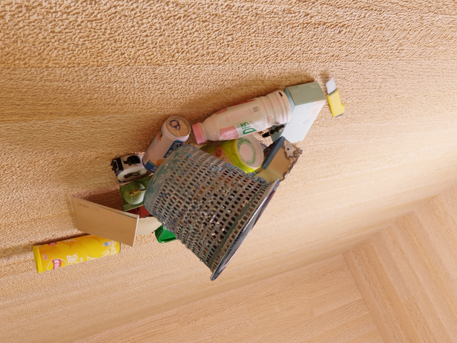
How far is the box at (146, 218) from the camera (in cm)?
109.6
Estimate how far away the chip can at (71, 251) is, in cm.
116.6
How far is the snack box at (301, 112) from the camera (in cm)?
95.8
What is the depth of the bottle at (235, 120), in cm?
86.8
